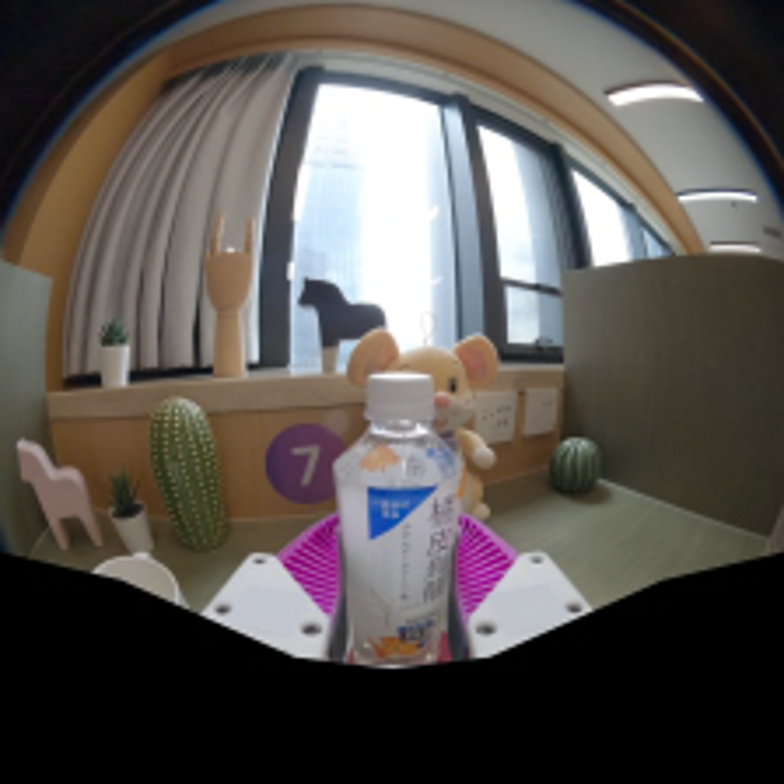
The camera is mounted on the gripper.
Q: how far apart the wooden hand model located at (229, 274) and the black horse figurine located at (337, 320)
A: 19.8 cm.
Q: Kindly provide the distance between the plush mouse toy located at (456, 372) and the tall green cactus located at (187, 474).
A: 33.6 cm.
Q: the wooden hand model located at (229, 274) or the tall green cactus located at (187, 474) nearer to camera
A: The tall green cactus.
